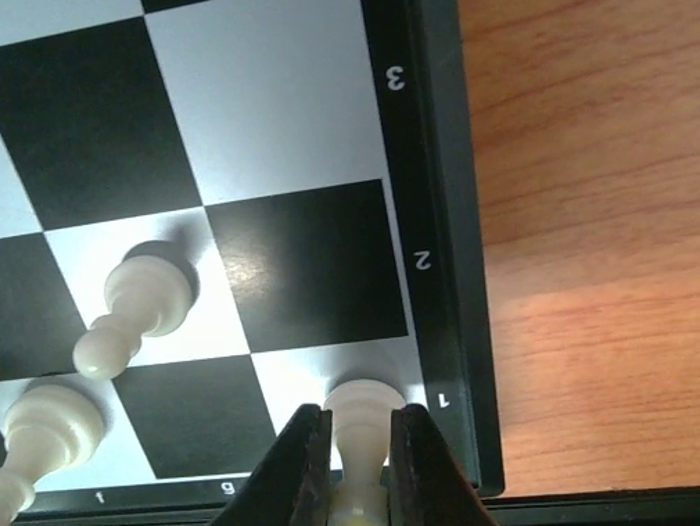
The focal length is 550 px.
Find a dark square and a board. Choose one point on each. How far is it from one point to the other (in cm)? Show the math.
Dark square: at (307, 254), depth ≈ 9.8 cm
Board: at (211, 83), depth ≈ 8.6 cm
Offset in the image plane ≈ 3.1 cm
Depth offset = 9.8 - 8.6 = 1.2 cm
Total distance = √(offset in the image plane² + depth offset²) = √(3.1² + 1.2²) = 3.3 cm
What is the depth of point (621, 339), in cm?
11.9
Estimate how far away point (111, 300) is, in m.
0.095
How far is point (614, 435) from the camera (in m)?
0.130
